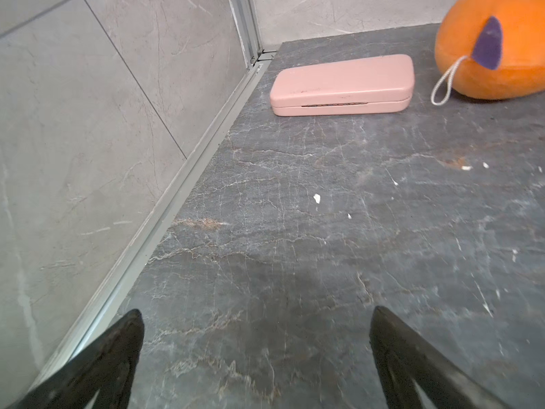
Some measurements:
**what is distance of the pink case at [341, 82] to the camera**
~266 millimeters

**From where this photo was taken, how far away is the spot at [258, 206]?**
~235 millimeters

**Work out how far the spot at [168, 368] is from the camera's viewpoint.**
~171 millimeters

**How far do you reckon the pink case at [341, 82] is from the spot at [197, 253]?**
~238 millimeters

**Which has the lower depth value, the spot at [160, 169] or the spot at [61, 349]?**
The spot at [61, 349]

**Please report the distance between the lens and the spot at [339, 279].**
~182 millimeters

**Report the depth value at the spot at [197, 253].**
~220 millimeters

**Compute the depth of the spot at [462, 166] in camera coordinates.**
~213 millimeters

